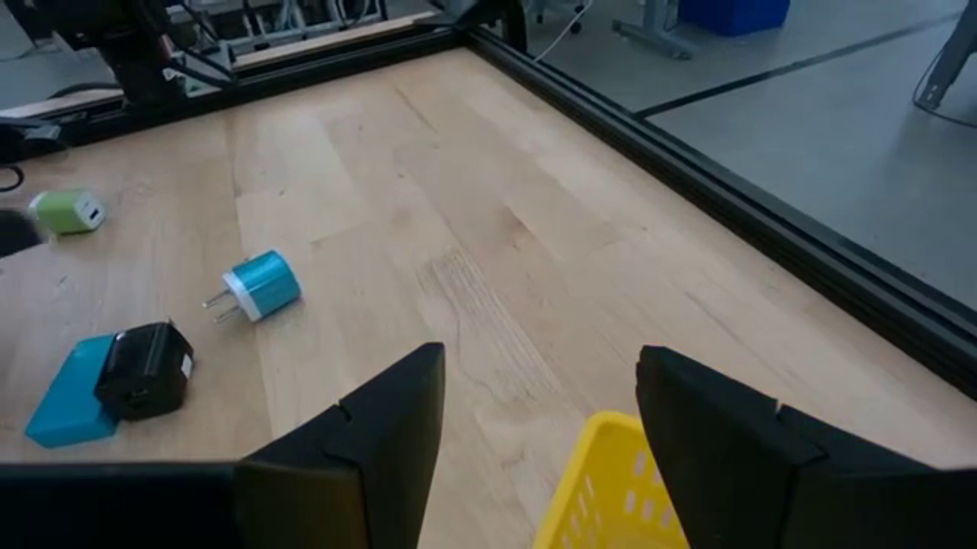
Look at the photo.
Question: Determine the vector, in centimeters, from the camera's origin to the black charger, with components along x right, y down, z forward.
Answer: -17.5, 5.5, 24.6

